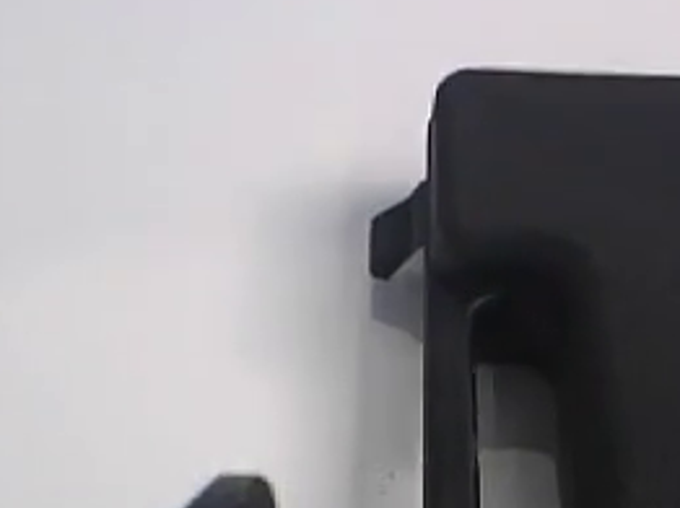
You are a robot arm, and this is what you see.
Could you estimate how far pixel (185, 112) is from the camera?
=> 47.7 cm
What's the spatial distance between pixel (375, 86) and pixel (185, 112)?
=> 7.1 cm
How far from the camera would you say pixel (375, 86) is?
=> 48.8 cm
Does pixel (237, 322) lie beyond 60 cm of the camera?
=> no
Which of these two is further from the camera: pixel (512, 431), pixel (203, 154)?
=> pixel (203, 154)
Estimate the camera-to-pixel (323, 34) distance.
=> 51.0 cm
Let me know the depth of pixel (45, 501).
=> 36.6 cm
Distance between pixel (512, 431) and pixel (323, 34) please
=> 20.2 cm
